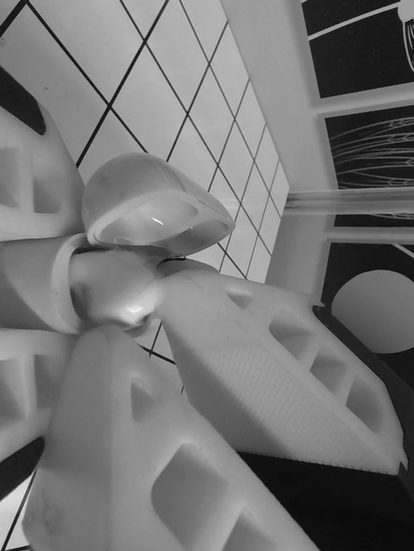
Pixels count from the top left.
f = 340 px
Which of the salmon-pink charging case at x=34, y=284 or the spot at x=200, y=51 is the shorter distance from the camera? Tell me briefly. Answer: The closer one is the salmon-pink charging case at x=34, y=284.
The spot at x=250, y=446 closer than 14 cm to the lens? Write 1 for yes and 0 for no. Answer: 1
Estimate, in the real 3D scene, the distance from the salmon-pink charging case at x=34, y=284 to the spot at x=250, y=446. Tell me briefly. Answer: Close to 6.9 cm.
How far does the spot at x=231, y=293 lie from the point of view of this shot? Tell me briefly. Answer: 7.7 cm.
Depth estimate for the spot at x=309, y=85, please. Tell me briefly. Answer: Estimated at 58.0 cm.
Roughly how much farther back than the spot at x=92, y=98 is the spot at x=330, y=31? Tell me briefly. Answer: Something like 17.2 cm.
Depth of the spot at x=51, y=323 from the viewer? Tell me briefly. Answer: 6.6 cm or so.
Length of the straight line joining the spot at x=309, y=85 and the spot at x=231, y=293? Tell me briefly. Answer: Around 62.6 cm.
